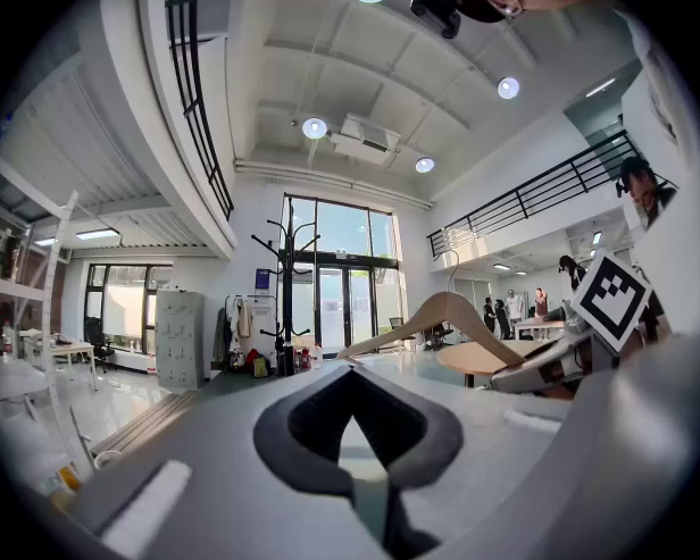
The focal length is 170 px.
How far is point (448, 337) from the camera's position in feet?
15.635

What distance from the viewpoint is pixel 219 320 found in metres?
2.823

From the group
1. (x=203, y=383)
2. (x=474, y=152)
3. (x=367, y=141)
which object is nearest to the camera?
(x=203, y=383)

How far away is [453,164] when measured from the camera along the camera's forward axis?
4.312 metres

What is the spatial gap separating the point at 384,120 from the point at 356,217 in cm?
289.4

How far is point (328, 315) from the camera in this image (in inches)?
169.86

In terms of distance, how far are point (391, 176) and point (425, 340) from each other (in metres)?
5.480

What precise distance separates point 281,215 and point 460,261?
5.083m

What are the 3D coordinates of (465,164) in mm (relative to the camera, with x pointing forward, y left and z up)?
(3956, -3428, 3438)

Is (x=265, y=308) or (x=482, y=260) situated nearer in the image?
(x=265, y=308)

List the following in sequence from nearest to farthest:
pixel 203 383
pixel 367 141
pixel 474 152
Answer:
pixel 203 383, pixel 367 141, pixel 474 152

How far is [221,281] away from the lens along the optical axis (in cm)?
316.3

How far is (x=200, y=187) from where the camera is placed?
1581 millimetres

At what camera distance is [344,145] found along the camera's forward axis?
3672 millimetres

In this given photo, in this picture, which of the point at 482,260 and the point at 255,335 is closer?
the point at 255,335

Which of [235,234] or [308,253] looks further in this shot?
[308,253]

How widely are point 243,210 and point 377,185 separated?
3.930 meters

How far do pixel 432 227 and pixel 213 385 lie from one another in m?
7.124

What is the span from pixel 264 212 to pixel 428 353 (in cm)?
552.0

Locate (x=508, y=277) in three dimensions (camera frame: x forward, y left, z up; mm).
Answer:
(5171, -6013, 79)

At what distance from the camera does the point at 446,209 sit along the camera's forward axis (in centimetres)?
502.3

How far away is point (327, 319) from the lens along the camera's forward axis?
427.7 centimetres

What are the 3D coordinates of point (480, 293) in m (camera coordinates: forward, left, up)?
(5.691, -4.998, -0.530)
